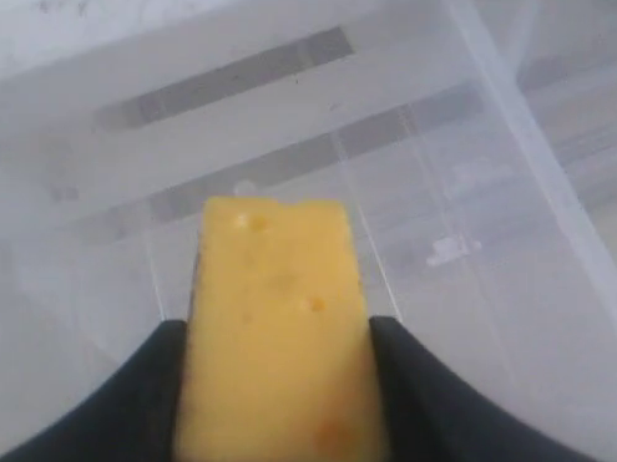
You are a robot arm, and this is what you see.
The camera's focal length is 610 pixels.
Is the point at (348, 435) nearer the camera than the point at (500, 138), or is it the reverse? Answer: That would be the point at (348, 435).
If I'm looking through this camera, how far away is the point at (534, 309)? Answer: It's roughly 350 mm from the lens.
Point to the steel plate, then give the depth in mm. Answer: I don't see any steel plate in this image.
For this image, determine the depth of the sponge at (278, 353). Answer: Roughly 104 mm.
